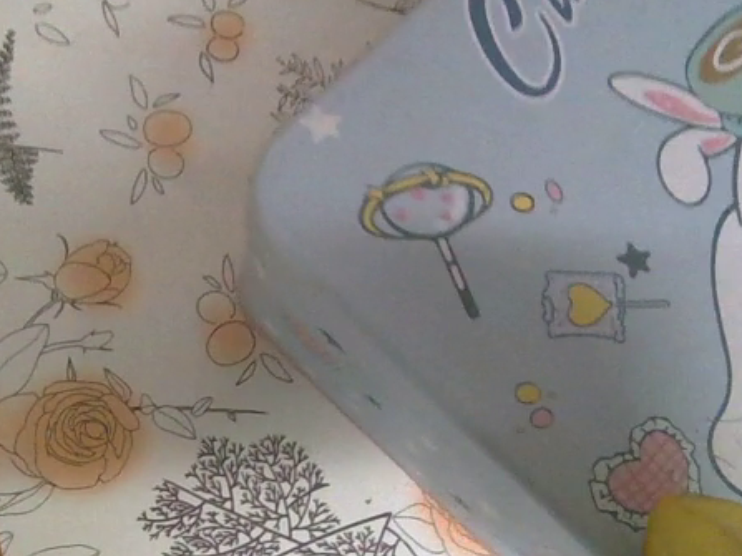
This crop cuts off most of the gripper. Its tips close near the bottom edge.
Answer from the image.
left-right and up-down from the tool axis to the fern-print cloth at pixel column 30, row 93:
left: 0.077 m / up: 0.046 m
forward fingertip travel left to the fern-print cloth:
0.109 m
